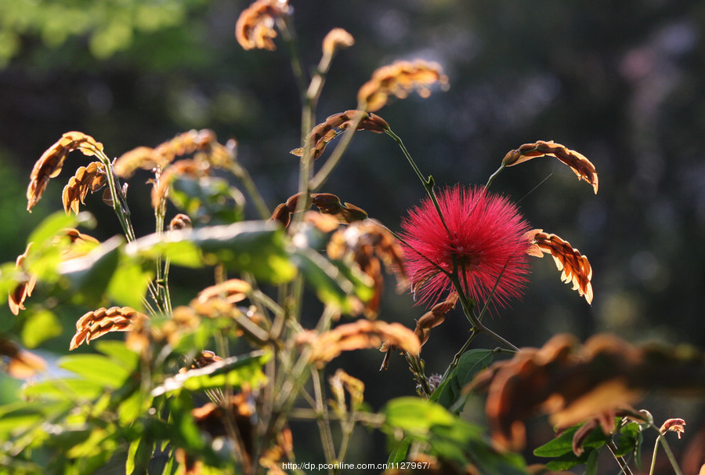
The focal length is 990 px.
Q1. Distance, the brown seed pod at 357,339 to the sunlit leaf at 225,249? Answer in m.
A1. 0.07 m.

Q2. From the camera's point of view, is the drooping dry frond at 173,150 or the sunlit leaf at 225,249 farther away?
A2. The drooping dry frond.

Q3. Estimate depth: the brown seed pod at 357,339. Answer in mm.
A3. 440 mm.

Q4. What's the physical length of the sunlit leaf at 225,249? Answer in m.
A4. 0.07 m.

